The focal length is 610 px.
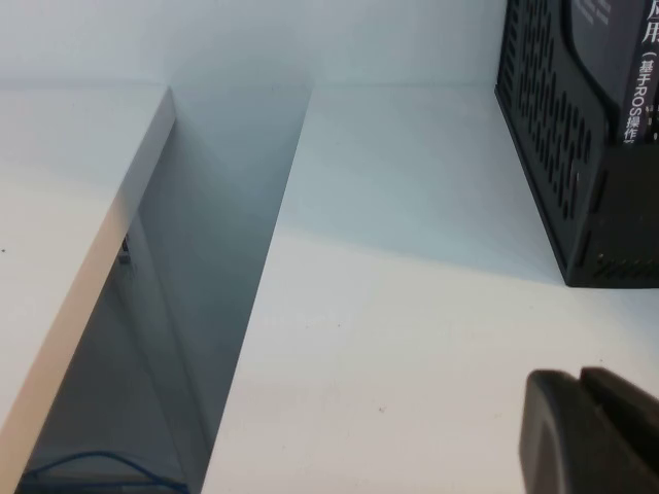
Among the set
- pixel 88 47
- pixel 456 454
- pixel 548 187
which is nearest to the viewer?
pixel 456 454

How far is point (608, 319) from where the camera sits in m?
0.350

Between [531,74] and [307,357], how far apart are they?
0.906ft

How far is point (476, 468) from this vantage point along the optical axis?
0.281m

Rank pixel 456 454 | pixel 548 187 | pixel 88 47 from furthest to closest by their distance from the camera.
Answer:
pixel 88 47 > pixel 548 187 > pixel 456 454

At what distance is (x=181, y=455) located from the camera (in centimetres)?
83.4

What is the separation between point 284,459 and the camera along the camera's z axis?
289 millimetres

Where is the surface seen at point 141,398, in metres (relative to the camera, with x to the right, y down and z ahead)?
(-0.239, 0.189, 0.785)

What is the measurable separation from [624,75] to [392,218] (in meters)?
0.170

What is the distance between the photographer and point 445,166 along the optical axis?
47.9 centimetres

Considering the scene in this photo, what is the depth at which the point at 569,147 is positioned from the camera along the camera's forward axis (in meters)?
0.376

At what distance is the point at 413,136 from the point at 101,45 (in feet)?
1.004

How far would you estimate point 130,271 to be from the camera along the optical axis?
0.663 metres

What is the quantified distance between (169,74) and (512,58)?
0.314m

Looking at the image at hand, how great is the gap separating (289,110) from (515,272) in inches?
12.20

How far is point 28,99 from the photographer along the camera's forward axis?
1.946ft

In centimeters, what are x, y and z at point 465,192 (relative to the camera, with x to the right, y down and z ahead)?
(9.9, -4.1, 45.0)

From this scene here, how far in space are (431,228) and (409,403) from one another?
0.477 ft

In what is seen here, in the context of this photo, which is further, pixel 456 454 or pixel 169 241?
pixel 169 241

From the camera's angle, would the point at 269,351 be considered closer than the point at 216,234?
Yes

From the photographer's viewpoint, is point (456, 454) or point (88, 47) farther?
point (88, 47)

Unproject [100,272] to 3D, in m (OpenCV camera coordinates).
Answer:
(-0.159, 0.016, 0.428)

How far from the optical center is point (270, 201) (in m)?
0.669
